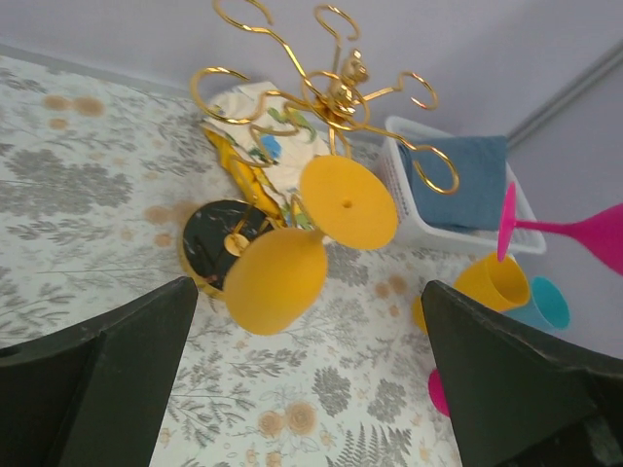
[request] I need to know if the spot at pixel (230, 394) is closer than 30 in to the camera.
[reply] Yes
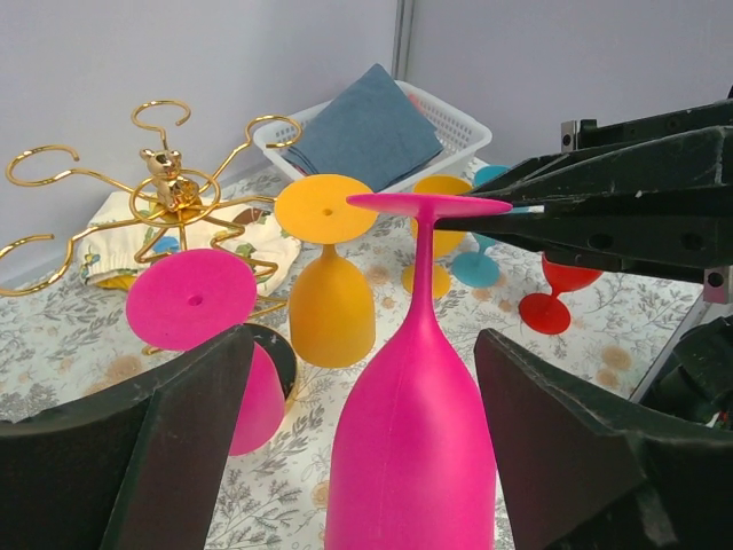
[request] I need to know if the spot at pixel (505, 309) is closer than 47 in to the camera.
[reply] Yes
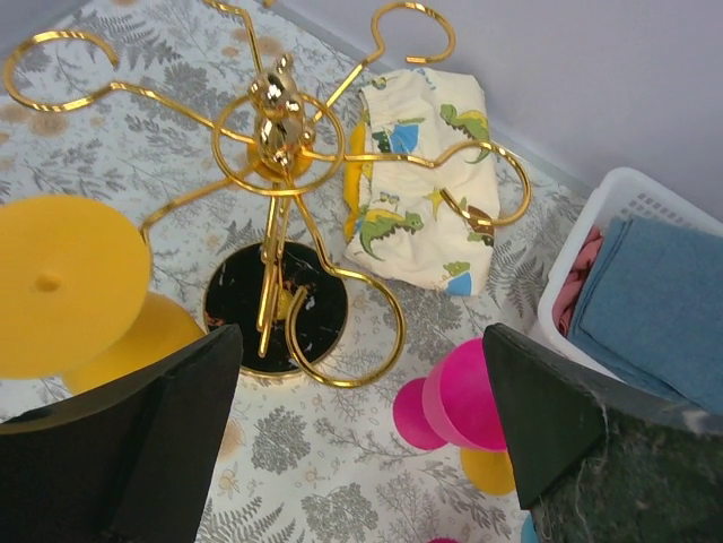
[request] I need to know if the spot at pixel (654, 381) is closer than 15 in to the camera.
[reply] No
